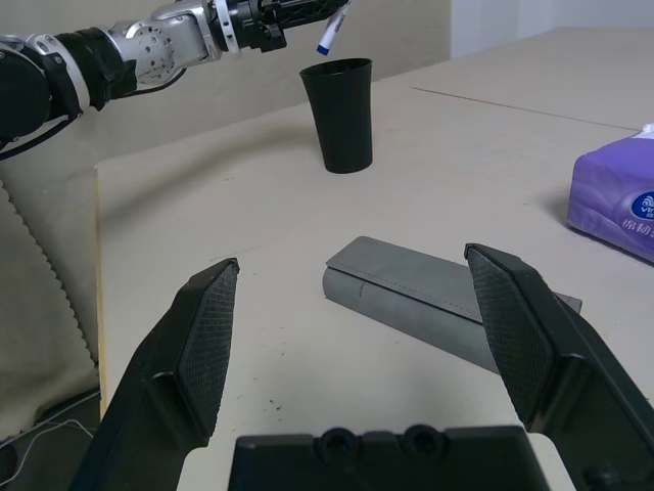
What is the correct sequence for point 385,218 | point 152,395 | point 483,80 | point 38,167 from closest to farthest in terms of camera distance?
point 152,395, point 385,218, point 483,80, point 38,167

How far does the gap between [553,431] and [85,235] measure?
118.0 centimetres

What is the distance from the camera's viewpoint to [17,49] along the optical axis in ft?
1.097

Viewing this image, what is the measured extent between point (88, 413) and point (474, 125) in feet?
4.172

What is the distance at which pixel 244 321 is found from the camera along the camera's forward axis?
0.306 metres

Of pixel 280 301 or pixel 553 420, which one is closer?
pixel 553 420

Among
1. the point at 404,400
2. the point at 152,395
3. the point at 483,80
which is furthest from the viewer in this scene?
the point at 483,80

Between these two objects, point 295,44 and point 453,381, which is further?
point 295,44

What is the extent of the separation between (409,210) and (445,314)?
172mm

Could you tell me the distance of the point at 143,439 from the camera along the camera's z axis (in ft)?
0.242

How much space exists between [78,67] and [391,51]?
3.242 ft

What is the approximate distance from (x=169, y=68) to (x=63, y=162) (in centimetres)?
70.6

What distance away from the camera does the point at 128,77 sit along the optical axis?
0.394m

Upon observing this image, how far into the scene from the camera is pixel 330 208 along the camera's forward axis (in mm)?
430

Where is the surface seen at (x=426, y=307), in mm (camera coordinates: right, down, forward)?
(67, 40, 256)

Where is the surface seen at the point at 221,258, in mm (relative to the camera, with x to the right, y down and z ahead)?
(-97, 13, 385)

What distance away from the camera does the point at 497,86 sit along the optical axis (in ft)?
2.237

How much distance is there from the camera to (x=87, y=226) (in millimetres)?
1044

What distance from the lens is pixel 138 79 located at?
40.6 cm

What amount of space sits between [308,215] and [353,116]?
122 millimetres

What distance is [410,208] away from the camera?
0.402 metres

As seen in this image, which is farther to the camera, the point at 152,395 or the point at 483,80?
the point at 483,80

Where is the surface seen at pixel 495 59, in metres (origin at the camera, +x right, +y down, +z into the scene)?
(0.368, -0.395, 0.849)
